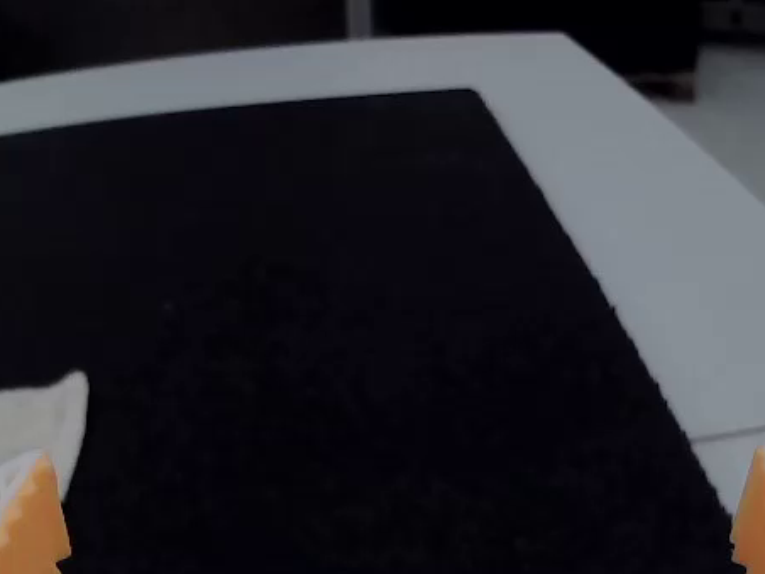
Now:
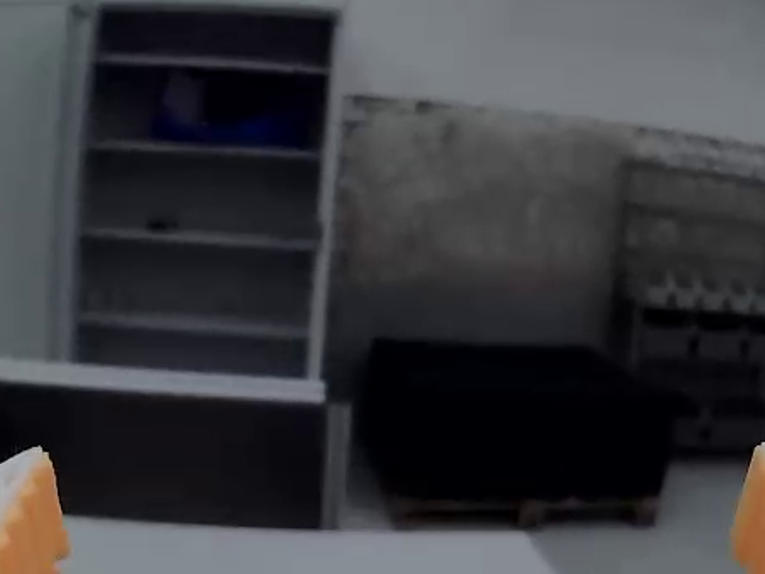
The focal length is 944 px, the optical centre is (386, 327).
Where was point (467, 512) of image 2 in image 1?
hidden
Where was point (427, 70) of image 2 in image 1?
out of view
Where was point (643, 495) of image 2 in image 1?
[678, 70]
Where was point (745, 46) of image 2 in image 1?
out of view
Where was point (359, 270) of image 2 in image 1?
out of view
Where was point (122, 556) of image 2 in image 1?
[132, 85]
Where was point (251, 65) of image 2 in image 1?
out of view
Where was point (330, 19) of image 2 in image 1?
out of view
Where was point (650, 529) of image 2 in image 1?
[689, 101]
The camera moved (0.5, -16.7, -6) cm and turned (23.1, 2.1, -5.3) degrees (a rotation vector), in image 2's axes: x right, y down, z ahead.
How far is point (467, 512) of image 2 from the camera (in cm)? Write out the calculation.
Match in image 1: hidden, so can't triangulate
Depth ≈ 340.0 cm
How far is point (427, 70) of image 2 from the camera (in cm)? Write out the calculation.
Match in image 1: out of view, so can't triangulate
Depth ≈ 404.9 cm
